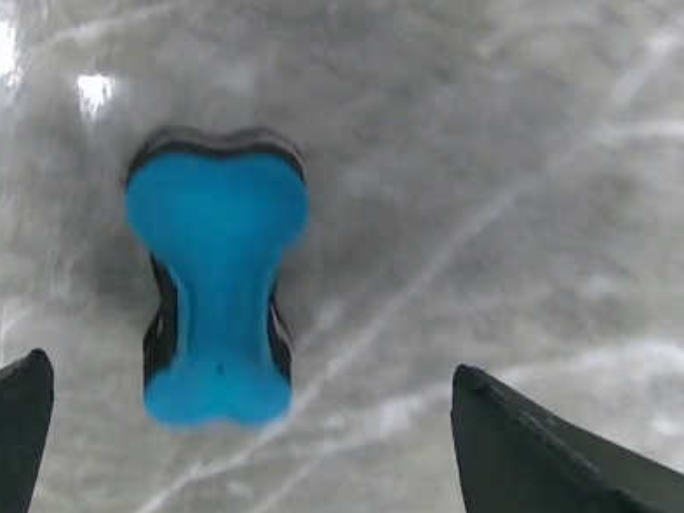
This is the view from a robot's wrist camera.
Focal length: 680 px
Question: In the actual world, the tabletop at (594, 103) is how far from the small blue bow-shaped eraser at (218, 293)? A rough figure will do.
Answer: Approximately 95 millimeters

Question: What's the z-distance of the small blue bow-shaped eraser at (218, 293) from the camera? A rough figure will do.
Answer: Approximately 148 millimeters

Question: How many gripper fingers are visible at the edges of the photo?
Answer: Two gripper fingers are visible.

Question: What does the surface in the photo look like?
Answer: It is a shiny grey surface with pale, marble-like veins.

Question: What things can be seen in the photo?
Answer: A blue and black bone-shaped object and two dark gripper fingers are in view on a grey surface.

Question: Report the depth value at the surface at (256, 251). A rough figure will do.
Answer: Approximately 147 millimeters

